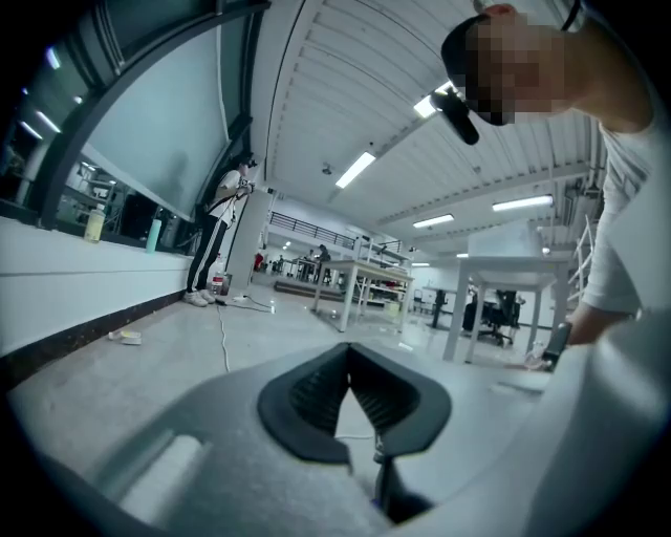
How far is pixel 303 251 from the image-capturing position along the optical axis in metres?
4.90

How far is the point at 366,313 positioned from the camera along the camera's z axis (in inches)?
112.26

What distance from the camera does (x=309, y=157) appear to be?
2.72 metres

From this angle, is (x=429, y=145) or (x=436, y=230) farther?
(x=436, y=230)

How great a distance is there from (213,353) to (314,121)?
294.1cm

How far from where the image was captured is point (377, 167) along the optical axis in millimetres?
2669

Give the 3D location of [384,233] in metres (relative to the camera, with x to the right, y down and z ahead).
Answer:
(1.350, -1.026, 4.787)

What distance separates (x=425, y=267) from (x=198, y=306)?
4964 mm

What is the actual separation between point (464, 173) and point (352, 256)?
364.5 centimetres

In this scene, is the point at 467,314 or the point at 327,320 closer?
the point at 327,320

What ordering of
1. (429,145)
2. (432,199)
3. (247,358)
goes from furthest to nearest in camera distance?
(432,199), (429,145), (247,358)

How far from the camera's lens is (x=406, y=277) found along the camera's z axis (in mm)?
1836

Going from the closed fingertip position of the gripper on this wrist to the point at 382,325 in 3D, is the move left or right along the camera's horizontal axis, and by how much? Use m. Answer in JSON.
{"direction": "right", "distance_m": 0.566}

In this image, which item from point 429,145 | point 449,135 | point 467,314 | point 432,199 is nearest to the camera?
point 449,135

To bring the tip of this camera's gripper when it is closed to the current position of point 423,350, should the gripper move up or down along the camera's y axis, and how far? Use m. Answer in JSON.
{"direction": "down", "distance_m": 0.753}

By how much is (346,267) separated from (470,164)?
2690 millimetres

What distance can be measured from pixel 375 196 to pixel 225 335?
3.88m

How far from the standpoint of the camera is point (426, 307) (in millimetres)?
4244

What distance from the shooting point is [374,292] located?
13.841ft

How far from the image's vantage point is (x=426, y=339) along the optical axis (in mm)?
1708

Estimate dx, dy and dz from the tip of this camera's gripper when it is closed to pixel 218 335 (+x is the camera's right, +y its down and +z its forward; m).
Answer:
(-0.771, 0.377, 0.687)

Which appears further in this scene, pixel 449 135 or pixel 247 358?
pixel 449 135

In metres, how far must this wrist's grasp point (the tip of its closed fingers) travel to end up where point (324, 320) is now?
1.81

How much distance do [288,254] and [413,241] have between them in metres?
3.89

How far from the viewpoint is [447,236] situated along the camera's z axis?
412.9 centimetres

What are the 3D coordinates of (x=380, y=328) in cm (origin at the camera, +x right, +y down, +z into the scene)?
(49.8, 80.1, 190.9)

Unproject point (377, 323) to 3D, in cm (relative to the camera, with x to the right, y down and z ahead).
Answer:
(53.6, 83.3, 218.5)
